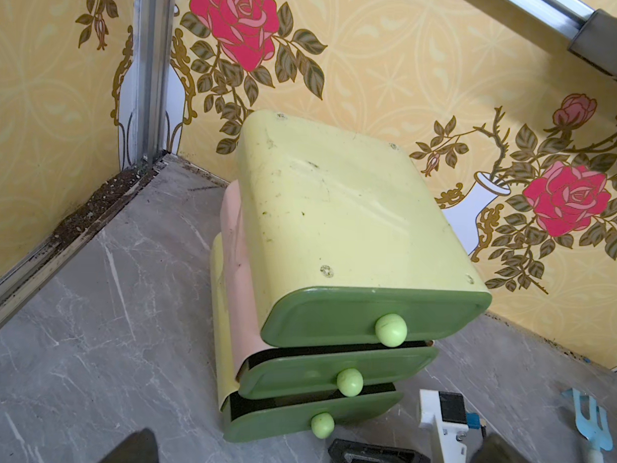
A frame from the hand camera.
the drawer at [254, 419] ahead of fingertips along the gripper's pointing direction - 6.1 in
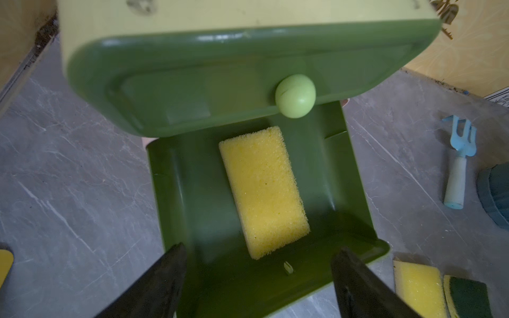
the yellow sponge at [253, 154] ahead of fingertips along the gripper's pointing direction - 4.1 in
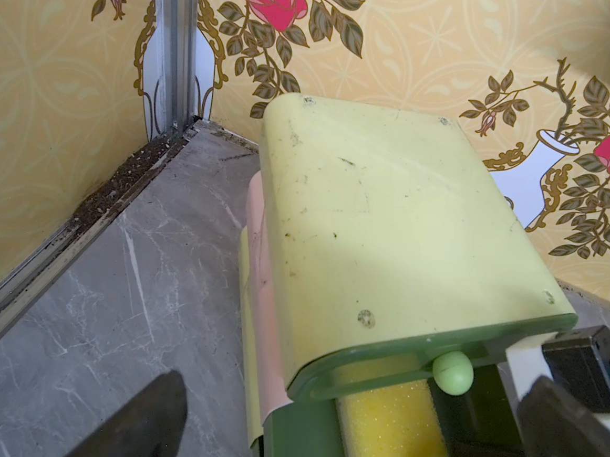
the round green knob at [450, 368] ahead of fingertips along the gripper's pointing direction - 3.3 in
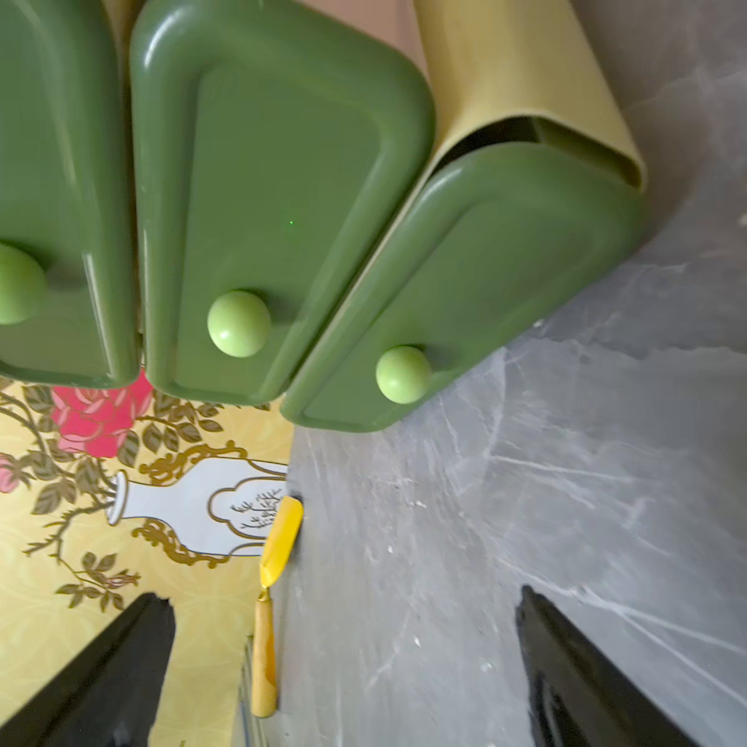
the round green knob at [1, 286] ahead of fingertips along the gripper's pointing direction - 2.6 in
